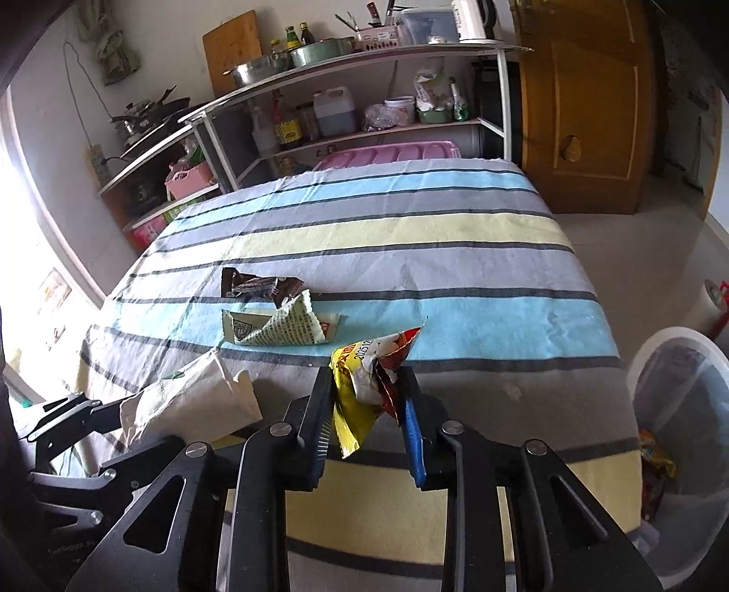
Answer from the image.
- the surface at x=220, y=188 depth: 87.5 cm.
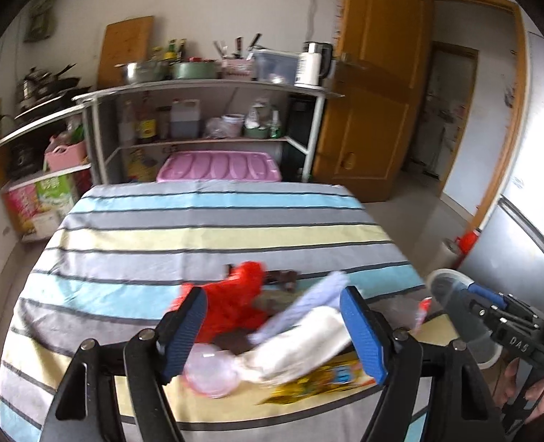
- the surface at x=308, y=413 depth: 12.9 cm.
